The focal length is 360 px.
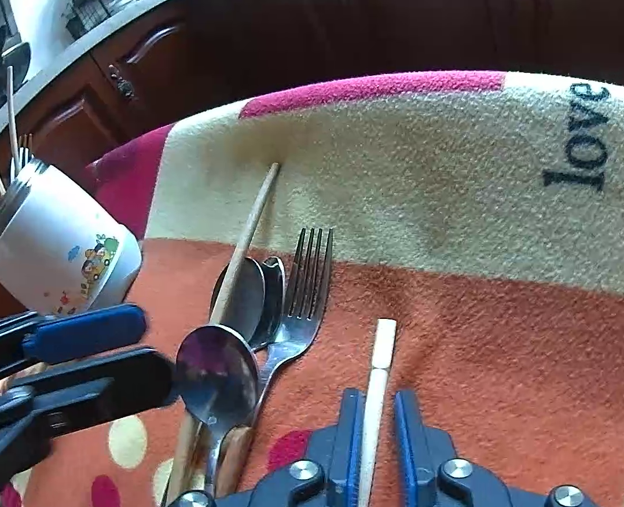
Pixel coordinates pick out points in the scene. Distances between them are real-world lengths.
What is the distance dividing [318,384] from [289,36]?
100.0 centimetres

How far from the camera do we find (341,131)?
175 millimetres

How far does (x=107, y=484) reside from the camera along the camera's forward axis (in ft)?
0.493

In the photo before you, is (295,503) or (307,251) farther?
(307,251)

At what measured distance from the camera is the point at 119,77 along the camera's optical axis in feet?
2.473

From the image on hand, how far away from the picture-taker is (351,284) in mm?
156

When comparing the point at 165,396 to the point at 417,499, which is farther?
the point at 165,396

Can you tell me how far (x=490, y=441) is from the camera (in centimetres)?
9.4

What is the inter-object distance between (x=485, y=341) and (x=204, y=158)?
0.216 metres

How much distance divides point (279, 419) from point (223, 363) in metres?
0.033

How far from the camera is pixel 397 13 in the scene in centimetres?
68.4

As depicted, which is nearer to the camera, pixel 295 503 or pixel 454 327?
pixel 295 503

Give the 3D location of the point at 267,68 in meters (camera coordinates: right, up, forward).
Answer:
(-0.158, 0.581, 1.006)

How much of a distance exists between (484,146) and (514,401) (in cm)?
10.1

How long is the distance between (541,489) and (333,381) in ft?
0.289

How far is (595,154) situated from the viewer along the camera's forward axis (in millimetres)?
102

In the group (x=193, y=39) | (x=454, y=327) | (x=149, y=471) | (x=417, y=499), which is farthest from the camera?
(x=193, y=39)

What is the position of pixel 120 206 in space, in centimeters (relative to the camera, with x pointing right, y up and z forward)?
(-19.7, 5.4, 32.8)

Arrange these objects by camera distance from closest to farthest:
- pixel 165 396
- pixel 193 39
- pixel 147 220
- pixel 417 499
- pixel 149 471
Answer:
1. pixel 417 499
2. pixel 165 396
3. pixel 149 471
4. pixel 147 220
5. pixel 193 39

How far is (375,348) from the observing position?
0.433 ft

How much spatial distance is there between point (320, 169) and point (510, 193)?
3.72 inches

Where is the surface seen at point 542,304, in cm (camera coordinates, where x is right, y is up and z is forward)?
(8.1, -1.6, 10.7)

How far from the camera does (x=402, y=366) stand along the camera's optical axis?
0.409 ft
